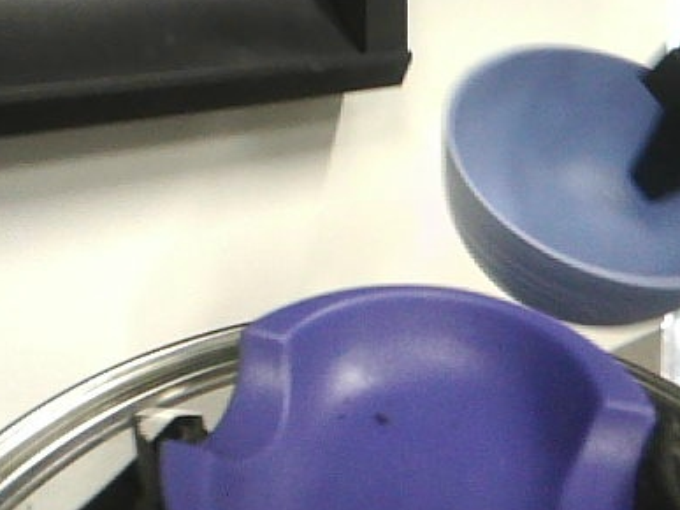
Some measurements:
Does the spot at (415, 55) fall at a range of less than 47 centimetres from the camera? Answer in JSON. -> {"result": false}
Depth reading at the spot at (21, 459) in centimeters? Answer in JSON. -> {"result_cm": 16.4}
Guess how far the spot at (122, 305) is from the lens. [centimeters] Answer in JSON. -> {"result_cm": 54.3}
How far off is the spot at (649, 113) from the spot at (615, 185) in centimeters? Answer in JSON. -> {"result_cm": 3.7}
I need to know which is nearer the camera, the spot at (643, 298) or the spot at (615, 185). Answer in JSON. -> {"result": "spot at (643, 298)"}
Tell me how far it is between the spot at (415, 55) and the spot at (122, 305). [centimeters] Answer in JSON. -> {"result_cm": 26.9}
